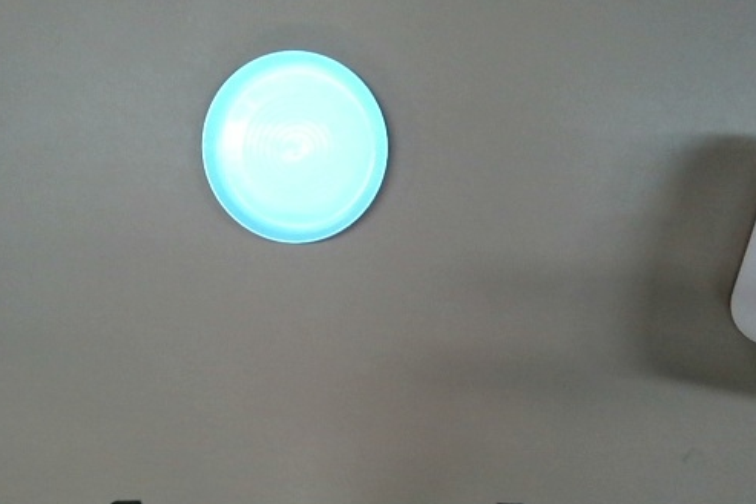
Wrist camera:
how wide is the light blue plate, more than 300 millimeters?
no

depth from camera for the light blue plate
about 595 millimeters

